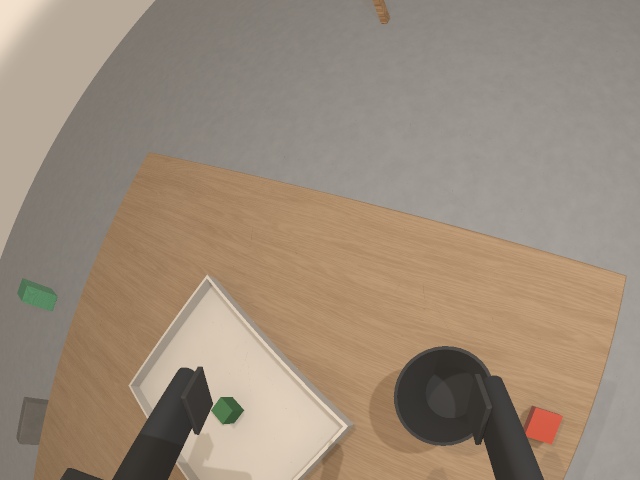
(1) In this picture, how far from the camera is the tray at <257, 382>? No need to be exact.
Solution: 0.45 metres
(2) Give the depth of the block at <542, 424> relative to the camera. No need to be exact.
Solution: 0.28 metres
(3) For the log: distance between the block at <542, 424> and the tray at <257, 382>? No need to be exact.
Solution: 0.33 metres
(4) Give the 3D distance separating the cube at <227, 410> and pixel <334, 327>. No need to be exact.
Solution: 0.17 metres
(5) How much further from the camera does the cube at <227, 410> appear to be than the cup at <437, 394>? No need to be exact.
Solution: 0.07 metres
